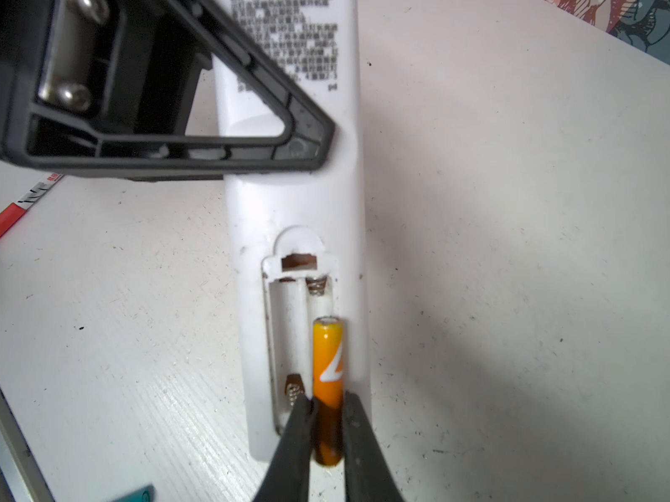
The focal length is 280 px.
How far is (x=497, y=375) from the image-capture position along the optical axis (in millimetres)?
223

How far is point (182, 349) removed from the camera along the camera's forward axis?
0.727ft

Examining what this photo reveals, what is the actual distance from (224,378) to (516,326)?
236 millimetres

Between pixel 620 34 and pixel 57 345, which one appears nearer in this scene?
pixel 57 345

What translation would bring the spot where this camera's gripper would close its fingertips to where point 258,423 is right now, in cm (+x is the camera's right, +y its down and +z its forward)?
(-2.3, 0.8, 0.5)

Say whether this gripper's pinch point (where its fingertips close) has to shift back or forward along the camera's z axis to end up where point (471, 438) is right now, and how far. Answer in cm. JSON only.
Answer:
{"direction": "forward", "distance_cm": 11.3}

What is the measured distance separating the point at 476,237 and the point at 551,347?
99 mm

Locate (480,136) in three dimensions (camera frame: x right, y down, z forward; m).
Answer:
(0.155, -0.114, 0.303)

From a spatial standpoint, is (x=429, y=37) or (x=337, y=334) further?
(x=429, y=37)

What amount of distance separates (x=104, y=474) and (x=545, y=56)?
57.6 centimetres

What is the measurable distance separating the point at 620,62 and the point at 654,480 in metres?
0.412

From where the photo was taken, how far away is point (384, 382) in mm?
218

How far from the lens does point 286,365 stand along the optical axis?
0.104 metres

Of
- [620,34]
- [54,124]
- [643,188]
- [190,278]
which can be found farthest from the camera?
[620,34]

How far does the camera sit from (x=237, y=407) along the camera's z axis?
209 mm

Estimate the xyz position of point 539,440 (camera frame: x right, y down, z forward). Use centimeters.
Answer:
(14.7, 12.8, 20.9)

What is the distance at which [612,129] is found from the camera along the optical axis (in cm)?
31.1

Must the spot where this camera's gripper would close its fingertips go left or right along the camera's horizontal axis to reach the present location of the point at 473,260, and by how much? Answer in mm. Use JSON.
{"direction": "right", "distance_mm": 127}

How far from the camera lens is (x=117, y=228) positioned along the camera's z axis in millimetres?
254

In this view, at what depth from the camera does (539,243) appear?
0.861 ft

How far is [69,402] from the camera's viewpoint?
0.677 ft

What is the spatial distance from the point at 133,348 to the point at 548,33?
563 millimetres

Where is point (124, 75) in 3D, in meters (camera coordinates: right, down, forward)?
(-0.060, -0.047, 0.078)

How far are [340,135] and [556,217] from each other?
275 mm

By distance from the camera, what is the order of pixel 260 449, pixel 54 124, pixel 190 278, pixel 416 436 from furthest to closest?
pixel 190 278
pixel 416 436
pixel 260 449
pixel 54 124

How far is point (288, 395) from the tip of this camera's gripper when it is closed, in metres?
0.016

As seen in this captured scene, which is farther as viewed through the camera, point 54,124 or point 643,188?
point 643,188
